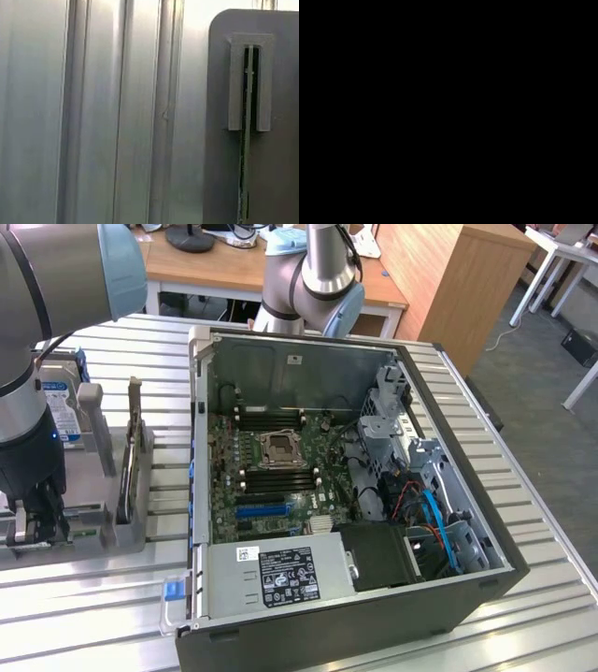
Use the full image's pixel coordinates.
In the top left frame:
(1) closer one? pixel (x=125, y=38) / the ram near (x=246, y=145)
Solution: the ram near (x=246, y=145)
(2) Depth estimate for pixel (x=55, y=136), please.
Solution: 0.198 m
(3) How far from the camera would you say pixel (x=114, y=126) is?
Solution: 0.194 m
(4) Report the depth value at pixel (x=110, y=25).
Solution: 0.195 m
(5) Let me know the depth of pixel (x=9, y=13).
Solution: 0.202 m
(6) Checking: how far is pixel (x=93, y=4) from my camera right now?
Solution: 0.197 m
